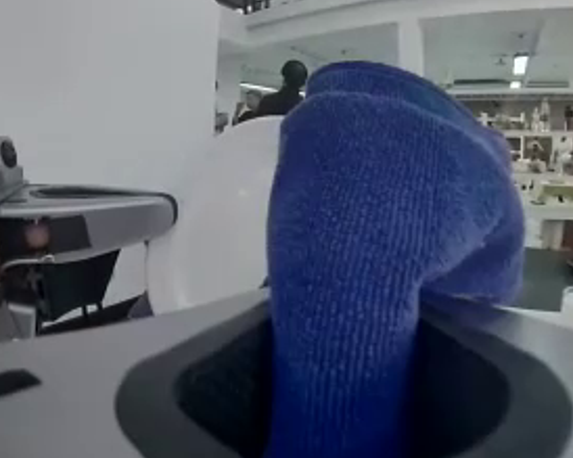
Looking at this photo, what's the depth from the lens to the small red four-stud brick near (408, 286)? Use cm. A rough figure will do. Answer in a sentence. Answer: This image doesn't seem to have a small red four-stud brick in it.
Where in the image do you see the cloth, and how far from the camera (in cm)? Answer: (379, 266), 7 centimetres
